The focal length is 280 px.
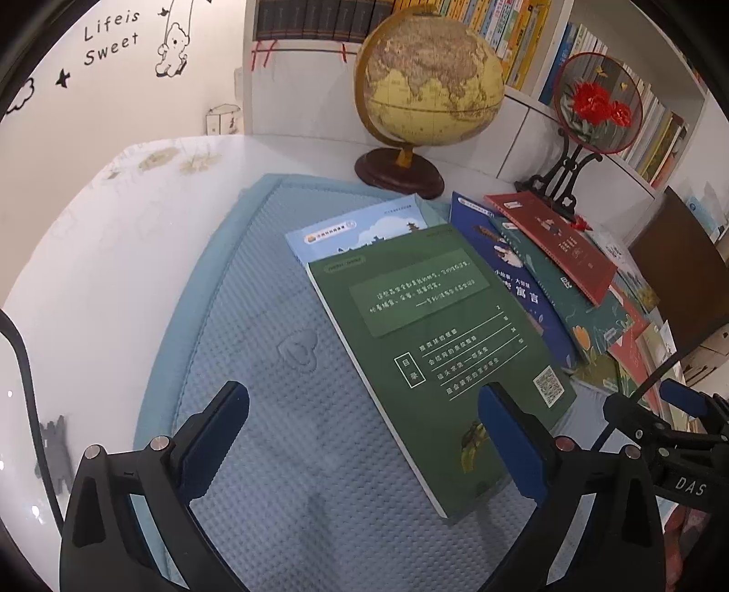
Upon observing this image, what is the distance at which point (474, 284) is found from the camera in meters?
0.23

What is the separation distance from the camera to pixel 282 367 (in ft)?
0.62

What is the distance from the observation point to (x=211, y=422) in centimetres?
7.8

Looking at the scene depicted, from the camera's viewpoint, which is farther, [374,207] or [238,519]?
[374,207]

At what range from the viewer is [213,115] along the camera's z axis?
1568 mm

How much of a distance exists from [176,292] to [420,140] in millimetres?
306

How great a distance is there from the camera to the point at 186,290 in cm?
21.0

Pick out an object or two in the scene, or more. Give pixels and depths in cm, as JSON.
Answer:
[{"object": "dark green book", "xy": [433, 337], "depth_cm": 20.0}, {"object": "light blue book", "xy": [346, 232], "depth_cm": 26.0}, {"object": "globe", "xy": [428, 82], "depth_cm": 20.0}, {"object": "blue mat", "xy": [255, 291], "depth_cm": 22.0}]

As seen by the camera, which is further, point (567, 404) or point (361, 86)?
point (361, 86)

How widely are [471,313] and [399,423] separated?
0.350 feet

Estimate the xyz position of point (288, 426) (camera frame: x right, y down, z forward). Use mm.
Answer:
(-47, 80, 167)

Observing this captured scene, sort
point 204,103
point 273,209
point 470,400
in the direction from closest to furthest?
point 470,400 < point 273,209 < point 204,103

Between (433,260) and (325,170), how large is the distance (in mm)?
225

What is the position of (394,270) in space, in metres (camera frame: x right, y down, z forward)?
(0.028, -0.027, 0.232)

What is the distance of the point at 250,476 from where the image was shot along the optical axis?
14.3cm

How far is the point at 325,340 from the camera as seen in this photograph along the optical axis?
20.6cm

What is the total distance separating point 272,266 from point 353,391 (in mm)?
129

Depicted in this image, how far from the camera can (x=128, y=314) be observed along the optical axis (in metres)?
0.20
